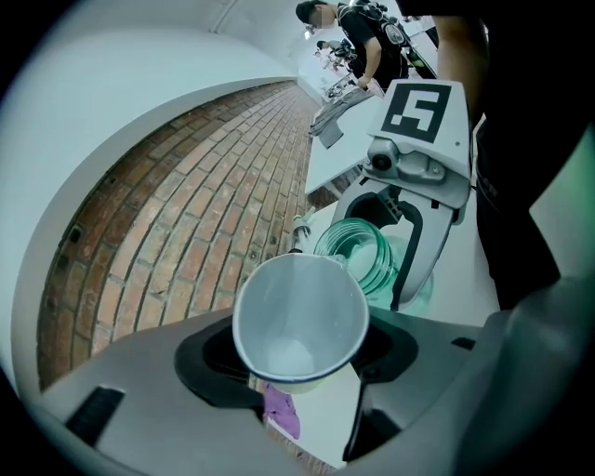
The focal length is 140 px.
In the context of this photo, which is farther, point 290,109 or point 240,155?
point 290,109

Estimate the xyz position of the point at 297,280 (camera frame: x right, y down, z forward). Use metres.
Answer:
(0.002, 0.035, 0.109)

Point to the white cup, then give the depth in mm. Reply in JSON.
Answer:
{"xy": [300, 316], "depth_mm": 101}

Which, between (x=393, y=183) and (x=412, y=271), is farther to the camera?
(x=393, y=183)

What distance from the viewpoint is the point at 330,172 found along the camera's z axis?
24.29 inches

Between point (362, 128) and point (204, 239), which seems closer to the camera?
point (204, 239)

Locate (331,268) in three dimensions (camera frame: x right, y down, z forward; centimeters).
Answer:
(2.7, 2.4, 10.3)

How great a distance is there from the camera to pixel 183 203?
34.6cm

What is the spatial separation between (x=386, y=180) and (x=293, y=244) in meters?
0.422

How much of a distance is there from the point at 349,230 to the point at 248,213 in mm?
439

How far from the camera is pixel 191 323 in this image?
64mm

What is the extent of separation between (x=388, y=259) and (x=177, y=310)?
423mm

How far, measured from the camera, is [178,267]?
294 mm

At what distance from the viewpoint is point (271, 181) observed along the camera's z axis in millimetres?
625

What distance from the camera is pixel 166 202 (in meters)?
0.312

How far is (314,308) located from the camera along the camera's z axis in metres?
0.102

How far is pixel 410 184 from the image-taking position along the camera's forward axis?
0.094m

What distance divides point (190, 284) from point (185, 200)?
9.66 inches
